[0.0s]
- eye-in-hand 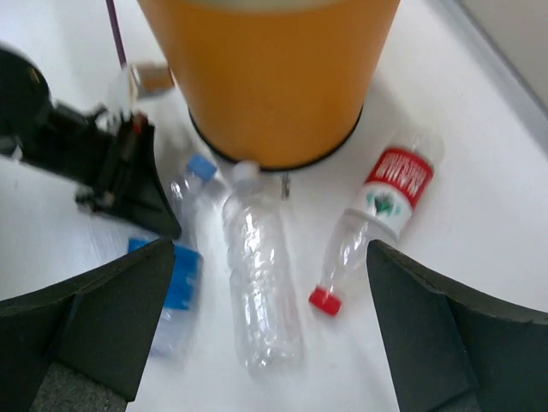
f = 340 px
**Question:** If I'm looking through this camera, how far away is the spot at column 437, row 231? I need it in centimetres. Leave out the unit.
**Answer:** 39.2

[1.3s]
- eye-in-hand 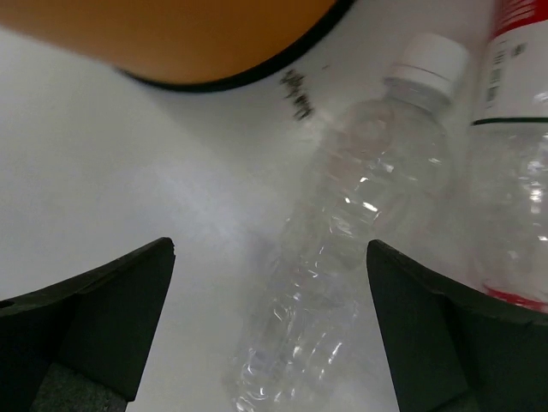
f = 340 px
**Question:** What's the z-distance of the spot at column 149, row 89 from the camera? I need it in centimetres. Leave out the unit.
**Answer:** 22.2

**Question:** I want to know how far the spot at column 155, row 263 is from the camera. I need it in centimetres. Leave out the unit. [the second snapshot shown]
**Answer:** 13.1

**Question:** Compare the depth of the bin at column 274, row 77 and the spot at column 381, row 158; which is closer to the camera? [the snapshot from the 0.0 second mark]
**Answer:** bin at column 274, row 77

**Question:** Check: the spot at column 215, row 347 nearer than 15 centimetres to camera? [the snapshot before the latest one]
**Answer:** no

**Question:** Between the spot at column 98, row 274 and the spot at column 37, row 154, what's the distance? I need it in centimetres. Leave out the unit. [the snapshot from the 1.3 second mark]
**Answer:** 20.8

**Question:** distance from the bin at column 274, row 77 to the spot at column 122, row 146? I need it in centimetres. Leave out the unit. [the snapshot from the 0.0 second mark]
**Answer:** 15.7

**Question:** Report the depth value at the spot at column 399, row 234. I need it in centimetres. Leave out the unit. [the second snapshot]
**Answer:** 19.8

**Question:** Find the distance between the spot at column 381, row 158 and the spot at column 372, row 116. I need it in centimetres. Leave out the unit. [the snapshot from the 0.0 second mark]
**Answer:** 9.6

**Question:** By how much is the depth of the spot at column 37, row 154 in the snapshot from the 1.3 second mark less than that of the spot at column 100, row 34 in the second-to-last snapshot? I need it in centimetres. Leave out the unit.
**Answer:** 22.6

